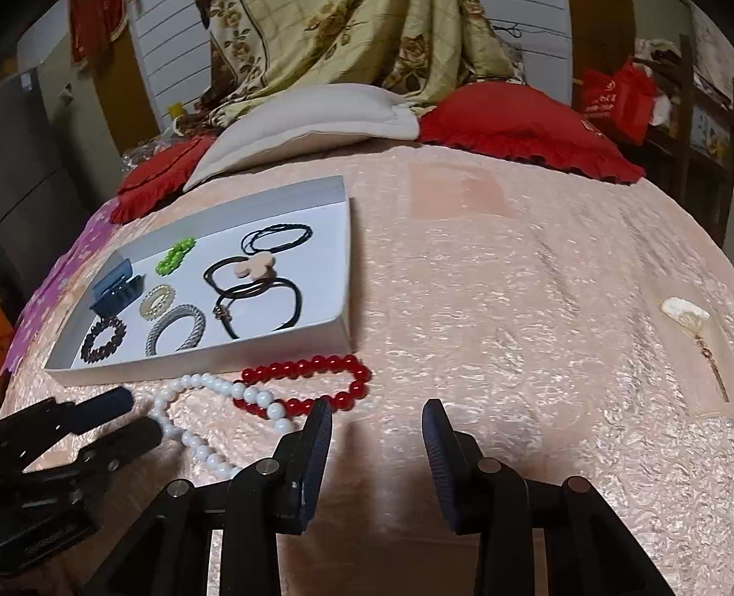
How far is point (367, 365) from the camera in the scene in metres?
0.169

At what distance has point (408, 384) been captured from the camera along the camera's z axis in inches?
6.11

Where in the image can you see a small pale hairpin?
[690,322]

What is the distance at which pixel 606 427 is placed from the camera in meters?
0.112

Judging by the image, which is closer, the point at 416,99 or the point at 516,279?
the point at 516,279

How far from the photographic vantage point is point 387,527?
0.339ft

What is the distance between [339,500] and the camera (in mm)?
115

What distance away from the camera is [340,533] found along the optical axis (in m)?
0.104

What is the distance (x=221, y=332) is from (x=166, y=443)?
3.56 inches

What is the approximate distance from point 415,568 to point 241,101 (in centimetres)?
115.1

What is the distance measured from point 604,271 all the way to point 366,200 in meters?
0.241

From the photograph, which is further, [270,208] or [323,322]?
[270,208]

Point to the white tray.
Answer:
(340, 257)

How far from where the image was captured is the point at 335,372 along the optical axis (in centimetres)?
16.9

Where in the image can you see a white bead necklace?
(211, 411)

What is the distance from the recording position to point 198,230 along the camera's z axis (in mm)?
326

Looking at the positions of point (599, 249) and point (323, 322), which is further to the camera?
point (599, 249)

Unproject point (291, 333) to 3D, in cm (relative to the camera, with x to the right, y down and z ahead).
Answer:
(-4.0, 1.8, 15.7)

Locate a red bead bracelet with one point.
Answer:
(310,381)

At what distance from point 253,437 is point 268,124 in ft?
1.598

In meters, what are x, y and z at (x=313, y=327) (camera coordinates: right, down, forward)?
(-0.028, 0.015, 0.155)
